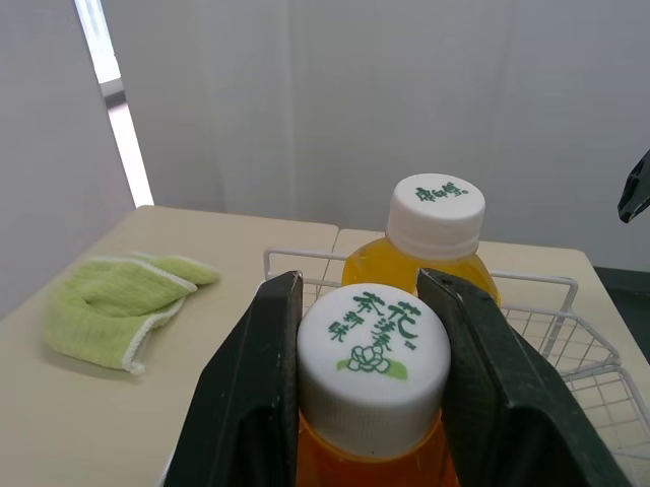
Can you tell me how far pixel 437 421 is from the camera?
0.077m

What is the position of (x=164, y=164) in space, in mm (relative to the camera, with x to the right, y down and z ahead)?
(-368, -175, 887)

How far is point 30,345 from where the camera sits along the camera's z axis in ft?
1.556

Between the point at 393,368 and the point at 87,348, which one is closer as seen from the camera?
the point at 393,368

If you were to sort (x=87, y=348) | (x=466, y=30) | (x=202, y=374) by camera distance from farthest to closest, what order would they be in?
(x=466, y=30) → (x=87, y=348) → (x=202, y=374)

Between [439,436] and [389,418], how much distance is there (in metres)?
0.018

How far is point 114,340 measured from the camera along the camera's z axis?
417 mm

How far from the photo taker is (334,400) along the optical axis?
68 mm

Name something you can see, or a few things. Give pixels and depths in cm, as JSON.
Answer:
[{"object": "green cloth", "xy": [117, 303], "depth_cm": 45.5}]

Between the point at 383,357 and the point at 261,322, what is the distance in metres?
0.023

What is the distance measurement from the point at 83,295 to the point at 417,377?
48.4 cm

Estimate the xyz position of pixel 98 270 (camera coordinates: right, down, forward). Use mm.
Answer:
(-284, 34, 485)

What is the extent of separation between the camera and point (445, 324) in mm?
80

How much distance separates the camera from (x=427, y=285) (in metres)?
0.091

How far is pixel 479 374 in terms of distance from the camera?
2.46 inches

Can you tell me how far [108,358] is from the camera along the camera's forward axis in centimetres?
41.6

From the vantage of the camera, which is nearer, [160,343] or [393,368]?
[393,368]

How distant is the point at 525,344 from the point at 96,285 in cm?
50.0
